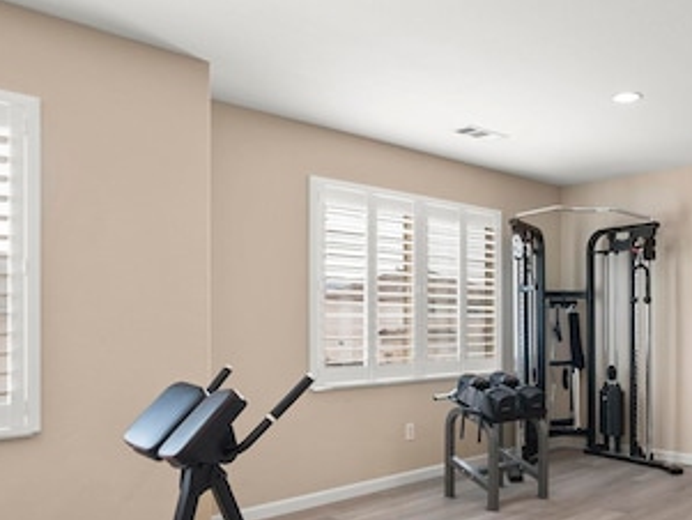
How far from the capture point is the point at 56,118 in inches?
121

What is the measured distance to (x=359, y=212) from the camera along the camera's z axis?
14.7ft

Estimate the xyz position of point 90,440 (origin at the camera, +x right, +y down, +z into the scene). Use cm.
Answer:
(-106, 80, 303)

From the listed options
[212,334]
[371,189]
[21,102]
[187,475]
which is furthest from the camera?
[371,189]

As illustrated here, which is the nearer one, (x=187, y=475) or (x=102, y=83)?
(x=187, y=475)

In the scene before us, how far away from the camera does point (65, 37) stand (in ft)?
10.2

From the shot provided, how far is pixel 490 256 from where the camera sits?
519cm

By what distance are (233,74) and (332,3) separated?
100cm

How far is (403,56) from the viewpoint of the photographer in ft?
10.3

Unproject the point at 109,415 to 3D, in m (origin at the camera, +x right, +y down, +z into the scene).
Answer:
(-1.00, 0.71, 3.08)

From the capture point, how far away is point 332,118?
13.7 feet

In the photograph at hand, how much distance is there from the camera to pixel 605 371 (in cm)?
509

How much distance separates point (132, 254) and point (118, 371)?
0.53 meters

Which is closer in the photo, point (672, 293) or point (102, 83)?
point (102, 83)

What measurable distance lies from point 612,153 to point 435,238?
4.92 feet

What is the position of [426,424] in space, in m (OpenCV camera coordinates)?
(0.61, 1.24, 4.65)

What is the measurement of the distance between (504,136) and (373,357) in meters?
1.78

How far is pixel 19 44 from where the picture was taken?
9.93 ft

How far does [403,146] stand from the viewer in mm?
4737

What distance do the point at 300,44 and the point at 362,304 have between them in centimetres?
185

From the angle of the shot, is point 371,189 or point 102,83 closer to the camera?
point 102,83

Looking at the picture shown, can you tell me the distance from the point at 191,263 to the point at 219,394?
1102 millimetres

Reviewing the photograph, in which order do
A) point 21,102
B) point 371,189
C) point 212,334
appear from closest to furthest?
point 21,102, point 212,334, point 371,189
